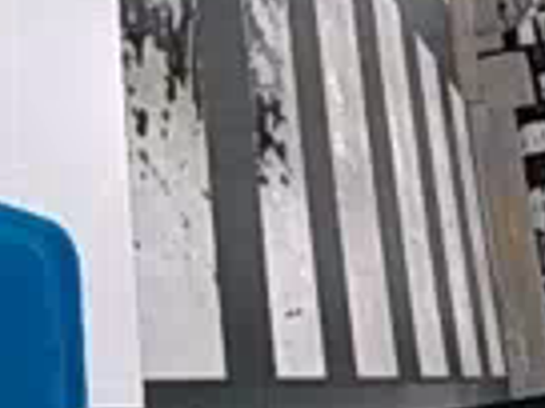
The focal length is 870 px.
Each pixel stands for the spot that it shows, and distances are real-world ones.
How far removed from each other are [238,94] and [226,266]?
602 millimetres

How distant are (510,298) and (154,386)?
5.488m

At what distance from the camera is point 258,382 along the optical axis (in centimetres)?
260.9

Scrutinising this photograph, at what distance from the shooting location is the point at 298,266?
3043 millimetres

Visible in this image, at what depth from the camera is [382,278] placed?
12.937ft

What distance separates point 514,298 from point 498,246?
1.537 ft

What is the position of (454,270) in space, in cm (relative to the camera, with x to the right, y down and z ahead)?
(113.5, 41.8, 538.3)

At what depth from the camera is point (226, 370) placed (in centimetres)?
245.7

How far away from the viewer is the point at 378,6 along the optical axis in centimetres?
476.0

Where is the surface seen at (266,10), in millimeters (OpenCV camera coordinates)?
(-8, -697, 3223)

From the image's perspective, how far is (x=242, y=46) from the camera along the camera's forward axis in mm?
2959

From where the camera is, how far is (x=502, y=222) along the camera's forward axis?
24.317 feet

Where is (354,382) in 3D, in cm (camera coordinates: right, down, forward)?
(31.6, 67.4, 332.9)

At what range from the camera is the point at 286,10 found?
3.398 metres

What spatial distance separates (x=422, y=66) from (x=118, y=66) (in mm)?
4982

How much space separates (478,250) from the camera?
6.351 metres
